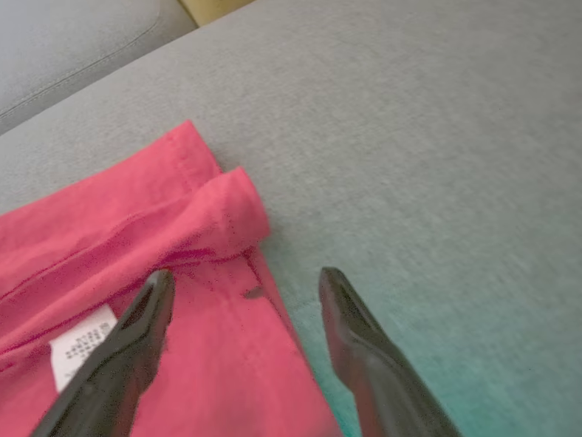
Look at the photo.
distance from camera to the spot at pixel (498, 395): 11.6 cm
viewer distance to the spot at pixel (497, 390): 11.6 cm
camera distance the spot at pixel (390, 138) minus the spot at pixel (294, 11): -10.8 cm
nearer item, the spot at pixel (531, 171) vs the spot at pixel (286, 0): the spot at pixel (531, 171)
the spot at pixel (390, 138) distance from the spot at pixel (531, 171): 5.7 cm
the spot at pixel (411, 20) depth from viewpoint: 24.0 cm
